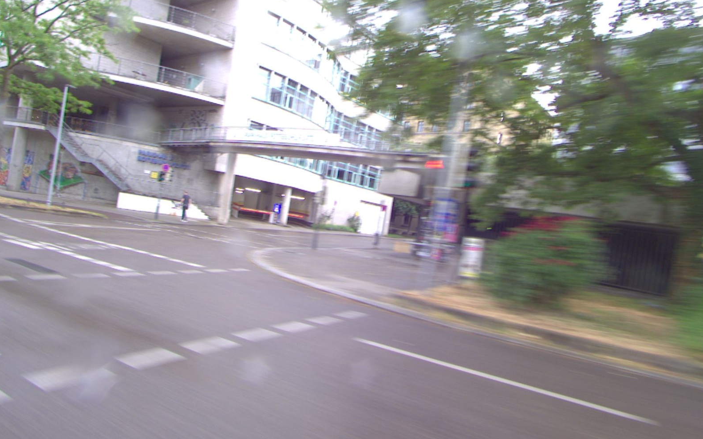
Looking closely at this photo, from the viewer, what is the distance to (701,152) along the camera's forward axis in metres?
11.1

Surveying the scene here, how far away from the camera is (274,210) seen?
45273 millimetres

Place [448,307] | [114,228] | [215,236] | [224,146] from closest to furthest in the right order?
[448,307]
[114,228]
[215,236]
[224,146]

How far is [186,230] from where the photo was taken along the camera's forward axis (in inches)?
833

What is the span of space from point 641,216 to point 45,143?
123 ft

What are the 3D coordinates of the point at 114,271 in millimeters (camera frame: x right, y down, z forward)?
(-4490, 950, 8261)

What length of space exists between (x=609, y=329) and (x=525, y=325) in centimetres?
170

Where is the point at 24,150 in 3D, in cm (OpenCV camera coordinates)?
(-2370, -477, 3150)

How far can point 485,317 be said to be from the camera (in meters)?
7.39

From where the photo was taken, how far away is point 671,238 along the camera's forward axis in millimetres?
21469

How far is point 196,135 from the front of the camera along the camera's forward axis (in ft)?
114

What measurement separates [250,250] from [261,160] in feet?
66.1

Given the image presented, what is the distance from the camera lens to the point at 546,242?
8190mm

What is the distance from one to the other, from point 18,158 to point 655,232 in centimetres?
3966

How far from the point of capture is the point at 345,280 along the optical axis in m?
11.0

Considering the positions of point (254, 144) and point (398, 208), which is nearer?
point (254, 144)

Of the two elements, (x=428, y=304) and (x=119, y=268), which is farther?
(x=119, y=268)

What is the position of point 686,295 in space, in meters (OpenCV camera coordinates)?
(7.66, 1.67, 10.08)

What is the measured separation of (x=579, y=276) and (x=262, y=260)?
844 cm

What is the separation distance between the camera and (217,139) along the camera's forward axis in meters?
32.9

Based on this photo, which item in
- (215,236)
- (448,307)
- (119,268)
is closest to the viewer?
(448,307)

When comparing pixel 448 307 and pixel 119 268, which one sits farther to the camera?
pixel 119 268

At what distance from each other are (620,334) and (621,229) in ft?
53.6
